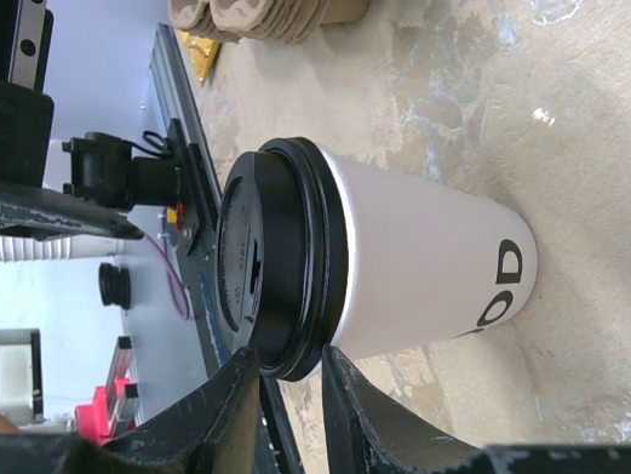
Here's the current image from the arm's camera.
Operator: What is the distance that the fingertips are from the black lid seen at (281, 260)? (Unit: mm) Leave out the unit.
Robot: 30
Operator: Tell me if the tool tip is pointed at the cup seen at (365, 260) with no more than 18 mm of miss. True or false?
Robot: false
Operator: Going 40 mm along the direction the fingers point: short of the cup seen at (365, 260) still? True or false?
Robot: false
